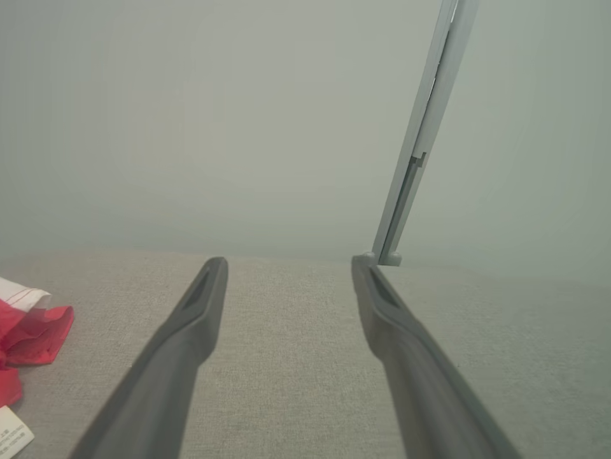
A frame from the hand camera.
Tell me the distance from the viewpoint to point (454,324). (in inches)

Depth: 14.8 in.

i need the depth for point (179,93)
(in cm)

58.6 cm, roughly.

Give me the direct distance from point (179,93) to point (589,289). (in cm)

My estimate is 83.0 cm.

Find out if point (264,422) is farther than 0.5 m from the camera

No.

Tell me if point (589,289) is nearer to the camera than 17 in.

No.

